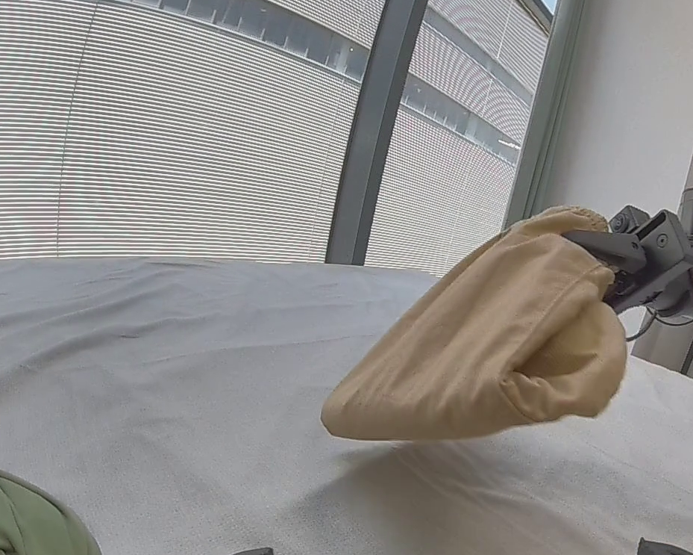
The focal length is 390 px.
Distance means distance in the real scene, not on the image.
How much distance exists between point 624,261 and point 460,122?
5.571ft

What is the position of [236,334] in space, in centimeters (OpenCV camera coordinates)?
(-16.8, 8.1, 59.1)

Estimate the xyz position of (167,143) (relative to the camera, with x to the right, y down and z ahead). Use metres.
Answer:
(-0.540, -0.406, 1.150)

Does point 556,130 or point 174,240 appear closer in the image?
point 174,240

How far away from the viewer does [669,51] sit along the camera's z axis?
149.5 centimetres

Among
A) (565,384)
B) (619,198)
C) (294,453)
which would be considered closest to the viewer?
(565,384)

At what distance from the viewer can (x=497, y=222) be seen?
2.049m

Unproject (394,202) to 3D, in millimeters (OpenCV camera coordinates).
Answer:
(195, -320, 1660)

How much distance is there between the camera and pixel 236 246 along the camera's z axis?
1382mm

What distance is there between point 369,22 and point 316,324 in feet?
4.420

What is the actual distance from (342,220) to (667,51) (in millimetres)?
1933

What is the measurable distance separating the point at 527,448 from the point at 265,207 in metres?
1.237

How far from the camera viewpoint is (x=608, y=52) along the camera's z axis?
1.740 meters

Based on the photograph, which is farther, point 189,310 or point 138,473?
point 189,310

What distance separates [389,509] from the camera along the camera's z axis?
266 millimetres

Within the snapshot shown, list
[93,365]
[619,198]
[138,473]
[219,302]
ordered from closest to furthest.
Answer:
[138,473]
[93,365]
[219,302]
[619,198]

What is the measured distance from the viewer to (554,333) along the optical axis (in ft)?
0.598

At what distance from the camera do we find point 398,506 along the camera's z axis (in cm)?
26.9

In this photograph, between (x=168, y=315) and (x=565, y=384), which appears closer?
(x=565, y=384)

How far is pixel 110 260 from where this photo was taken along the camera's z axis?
96.4cm

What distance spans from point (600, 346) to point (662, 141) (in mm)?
2124

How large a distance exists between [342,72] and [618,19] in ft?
5.445

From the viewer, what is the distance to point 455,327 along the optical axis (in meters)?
0.231
